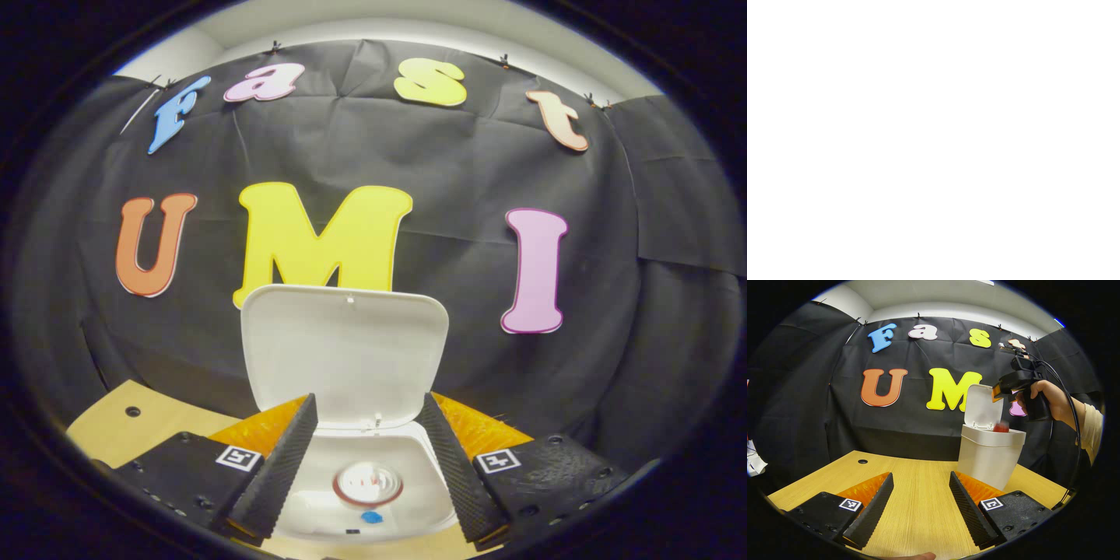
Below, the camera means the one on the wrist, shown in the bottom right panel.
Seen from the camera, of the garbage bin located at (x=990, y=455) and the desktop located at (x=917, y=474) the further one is the desktop.
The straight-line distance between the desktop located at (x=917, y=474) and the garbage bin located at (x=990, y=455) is 318 millimetres.
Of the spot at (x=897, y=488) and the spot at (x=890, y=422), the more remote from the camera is the spot at (x=890, y=422).
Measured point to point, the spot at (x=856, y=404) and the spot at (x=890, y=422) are 254 millimetres apart.
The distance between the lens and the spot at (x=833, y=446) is 596 millimetres.
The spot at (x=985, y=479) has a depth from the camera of 289 millimetres.
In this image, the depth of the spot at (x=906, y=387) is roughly 658 millimetres.
